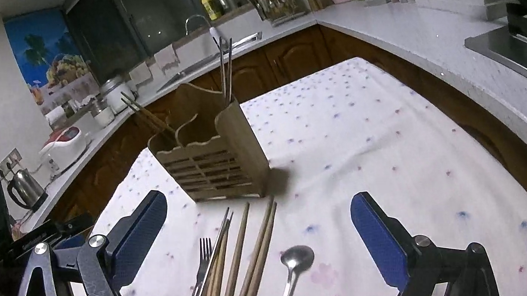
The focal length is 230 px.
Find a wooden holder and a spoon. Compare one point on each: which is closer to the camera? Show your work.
Wooden holder: at (218, 158), depth ≈ 30.3 cm
Spoon: at (299, 259), depth ≈ 21.7 cm
Compare the depths: 21.7 < 30.3
Closer: spoon
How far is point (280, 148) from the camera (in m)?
0.41
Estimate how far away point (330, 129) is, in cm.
38.5
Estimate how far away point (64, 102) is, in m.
1.54
